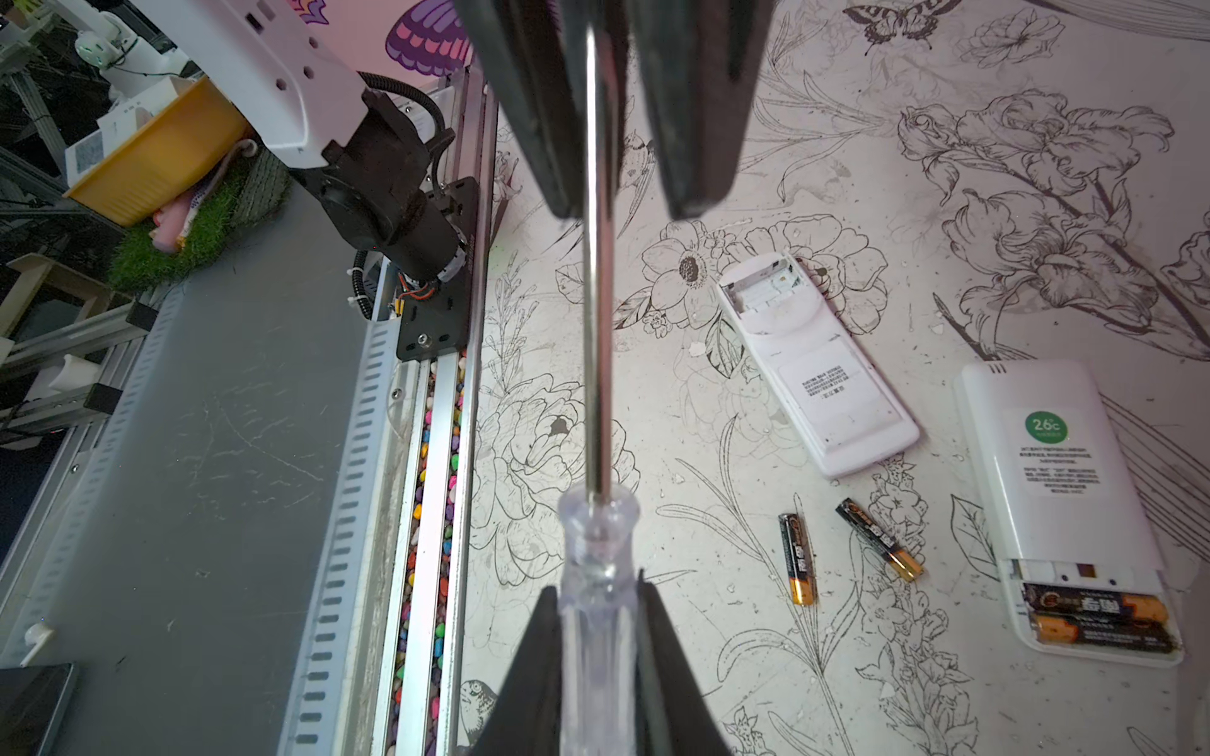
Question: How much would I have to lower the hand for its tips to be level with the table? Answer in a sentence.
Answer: I'd estimate 7.0 inches.

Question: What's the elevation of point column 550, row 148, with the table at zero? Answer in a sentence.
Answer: It's 9.5 inches up.

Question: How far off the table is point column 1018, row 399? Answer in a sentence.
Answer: Its height is 0.8 inches.

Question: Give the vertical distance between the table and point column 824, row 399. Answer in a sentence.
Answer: Its height is 0.7 inches.

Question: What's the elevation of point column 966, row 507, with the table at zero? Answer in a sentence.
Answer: Its height is 0.0 inches.

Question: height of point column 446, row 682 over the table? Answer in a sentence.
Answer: It's 0.0 inches up.

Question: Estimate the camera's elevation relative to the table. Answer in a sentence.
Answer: The camera is at 11.0 inches.

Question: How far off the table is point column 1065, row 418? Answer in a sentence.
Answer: It's 0.7 inches up.

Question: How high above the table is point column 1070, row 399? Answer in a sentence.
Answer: Its height is 0.7 inches.

